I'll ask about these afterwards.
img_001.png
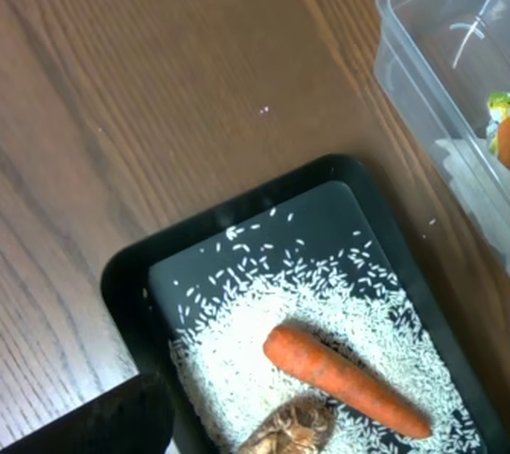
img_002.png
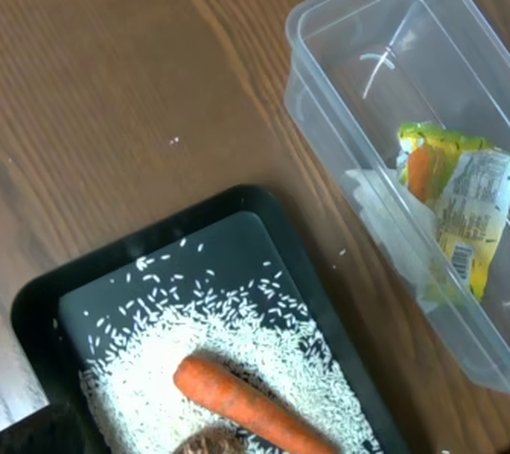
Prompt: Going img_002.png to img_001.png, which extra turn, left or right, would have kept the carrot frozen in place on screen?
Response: Right.

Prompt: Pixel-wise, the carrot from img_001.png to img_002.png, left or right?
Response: Left.

